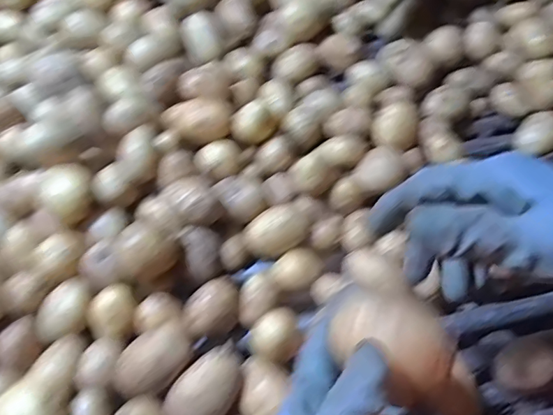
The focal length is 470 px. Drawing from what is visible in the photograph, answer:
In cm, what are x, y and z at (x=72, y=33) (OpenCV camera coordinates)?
(-23.6, -20.1, 55.0)

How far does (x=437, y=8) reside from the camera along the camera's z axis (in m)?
0.61

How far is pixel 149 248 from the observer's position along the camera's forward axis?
0.40m

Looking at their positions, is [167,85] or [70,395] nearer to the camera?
[70,395]

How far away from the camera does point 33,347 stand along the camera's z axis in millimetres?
401

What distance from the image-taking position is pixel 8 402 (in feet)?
1.11

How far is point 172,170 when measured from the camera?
0.46m

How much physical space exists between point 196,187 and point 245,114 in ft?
0.30

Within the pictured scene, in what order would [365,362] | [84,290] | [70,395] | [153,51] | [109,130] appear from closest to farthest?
[365,362]
[70,395]
[84,290]
[109,130]
[153,51]

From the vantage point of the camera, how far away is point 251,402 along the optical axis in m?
0.38

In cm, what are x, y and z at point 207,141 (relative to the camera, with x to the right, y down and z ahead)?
(-6.9, -6.6, 47.6)

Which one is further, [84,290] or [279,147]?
[279,147]

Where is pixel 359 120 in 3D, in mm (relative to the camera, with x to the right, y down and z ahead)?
(90, -95, 516)

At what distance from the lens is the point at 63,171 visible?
44.2cm

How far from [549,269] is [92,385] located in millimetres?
328

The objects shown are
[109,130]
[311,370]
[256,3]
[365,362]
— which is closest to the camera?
[365,362]

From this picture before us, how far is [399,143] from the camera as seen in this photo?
1.621 ft

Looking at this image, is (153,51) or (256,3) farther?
(256,3)

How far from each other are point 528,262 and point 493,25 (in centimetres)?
43.2

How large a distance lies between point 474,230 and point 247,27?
0.43 meters

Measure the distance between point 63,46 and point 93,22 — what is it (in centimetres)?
4.5

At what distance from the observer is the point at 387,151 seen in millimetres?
487

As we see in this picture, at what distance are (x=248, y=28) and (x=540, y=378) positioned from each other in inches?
18.48
